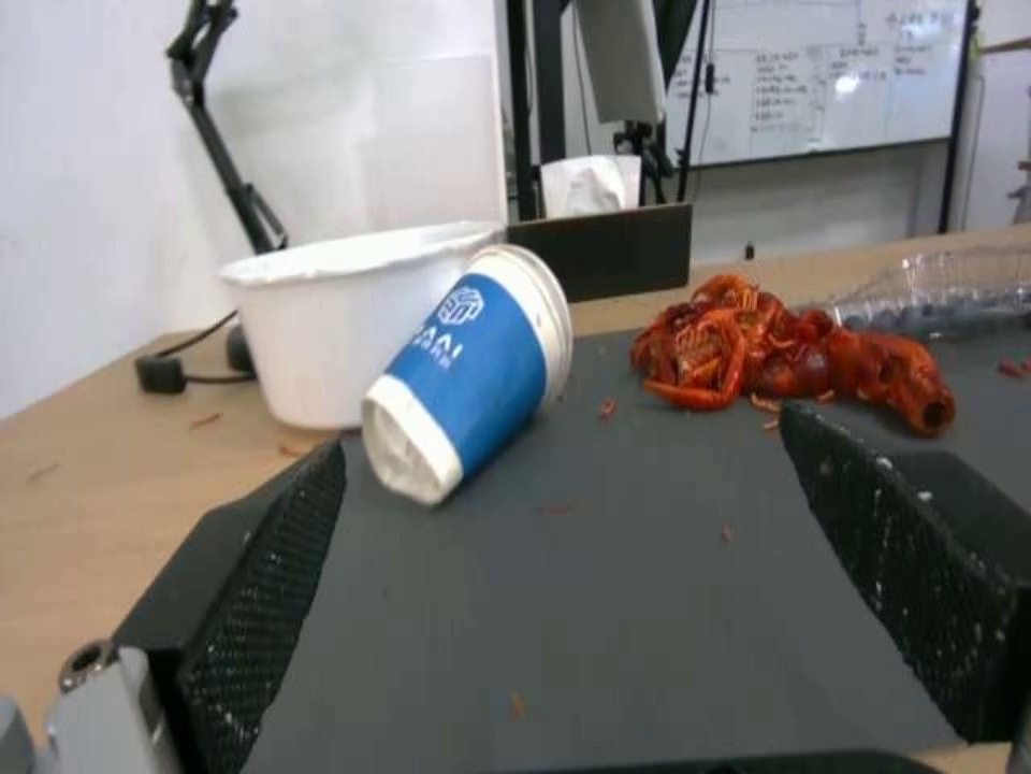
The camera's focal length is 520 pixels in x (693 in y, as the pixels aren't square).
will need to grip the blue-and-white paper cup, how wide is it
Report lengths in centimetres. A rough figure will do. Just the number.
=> 8
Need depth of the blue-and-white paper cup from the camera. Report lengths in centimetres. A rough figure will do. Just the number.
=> 30
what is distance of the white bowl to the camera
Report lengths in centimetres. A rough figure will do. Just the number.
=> 34
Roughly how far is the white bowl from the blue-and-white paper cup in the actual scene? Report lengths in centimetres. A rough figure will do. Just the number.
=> 10
